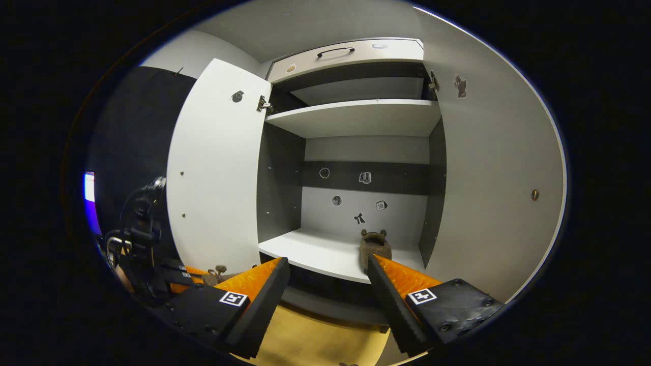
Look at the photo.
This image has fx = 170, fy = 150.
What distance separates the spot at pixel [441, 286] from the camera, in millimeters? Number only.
60
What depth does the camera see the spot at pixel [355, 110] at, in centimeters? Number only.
35.6
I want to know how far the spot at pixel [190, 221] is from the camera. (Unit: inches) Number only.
9.9
